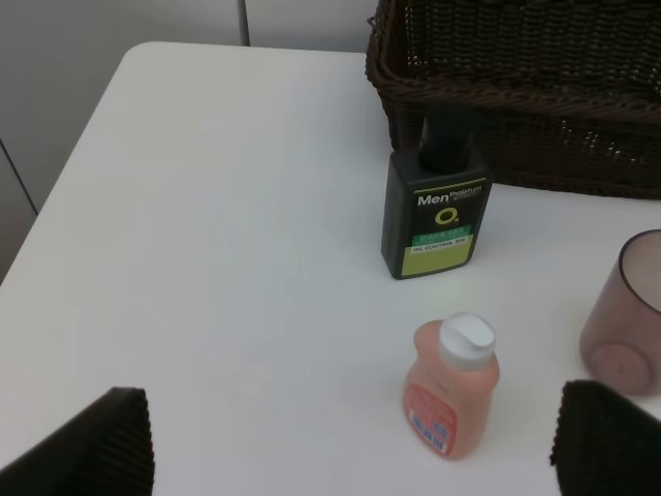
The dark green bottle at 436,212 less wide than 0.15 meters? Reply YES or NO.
YES
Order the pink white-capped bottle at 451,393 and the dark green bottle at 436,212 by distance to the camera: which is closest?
pink white-capped bottle
